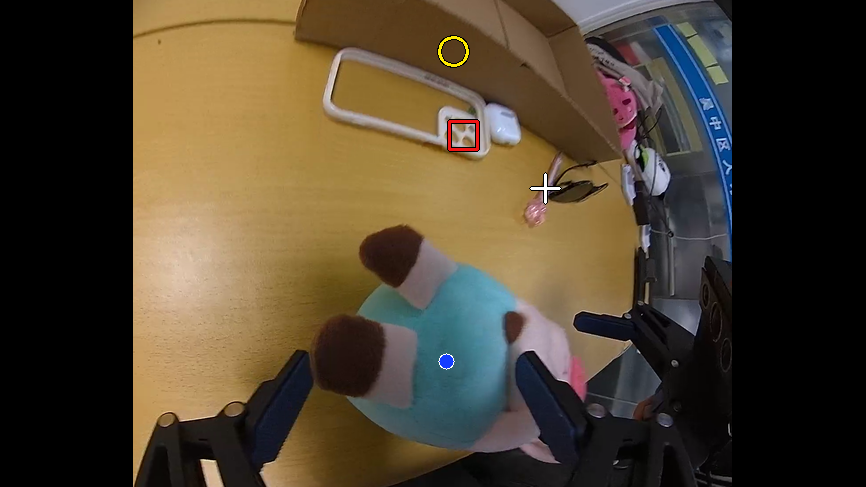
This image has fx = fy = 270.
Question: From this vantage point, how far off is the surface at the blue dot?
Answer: 3.8 inches

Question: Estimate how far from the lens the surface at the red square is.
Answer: 9.1 inches

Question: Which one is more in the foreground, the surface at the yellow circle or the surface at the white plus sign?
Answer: the surface at the yellow circle

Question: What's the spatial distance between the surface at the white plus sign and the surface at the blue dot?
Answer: 10.1 inches

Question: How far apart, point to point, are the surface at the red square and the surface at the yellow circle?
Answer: 3.1 inches

